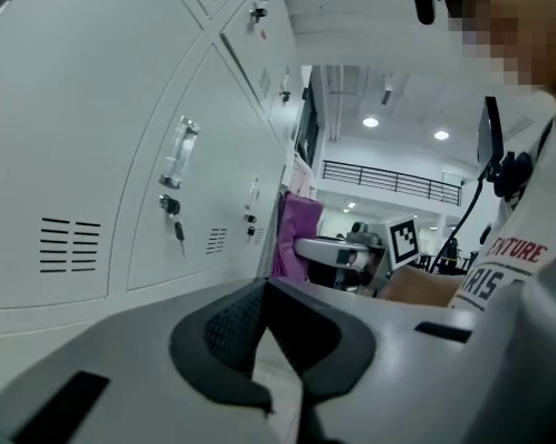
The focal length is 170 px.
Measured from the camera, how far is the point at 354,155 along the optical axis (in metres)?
6.361

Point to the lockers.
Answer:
(76, 170)

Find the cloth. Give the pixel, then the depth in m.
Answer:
(295, 237), 0.228 m

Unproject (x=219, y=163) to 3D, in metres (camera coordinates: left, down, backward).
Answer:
(0.120, -0.119, -0.317)

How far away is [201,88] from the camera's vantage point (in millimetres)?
204

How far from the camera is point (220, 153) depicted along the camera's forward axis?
1.016 ft

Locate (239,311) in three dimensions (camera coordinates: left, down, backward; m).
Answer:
(0.019, 0.047, -0.083)

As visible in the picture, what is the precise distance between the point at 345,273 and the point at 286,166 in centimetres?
133.6

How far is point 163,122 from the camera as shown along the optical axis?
0.170 metres

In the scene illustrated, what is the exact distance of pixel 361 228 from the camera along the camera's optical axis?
26.4 centimetres

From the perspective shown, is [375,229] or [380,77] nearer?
[375,229]

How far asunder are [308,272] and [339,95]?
6442 mm

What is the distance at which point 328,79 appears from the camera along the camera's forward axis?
4.081 metres

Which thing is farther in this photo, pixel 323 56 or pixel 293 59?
pixel 323 56

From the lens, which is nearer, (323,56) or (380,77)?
(323,56)

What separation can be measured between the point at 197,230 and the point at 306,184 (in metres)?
1.476

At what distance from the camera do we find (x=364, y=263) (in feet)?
0.726

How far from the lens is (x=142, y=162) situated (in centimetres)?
16.4

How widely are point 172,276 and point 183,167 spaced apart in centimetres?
19.7
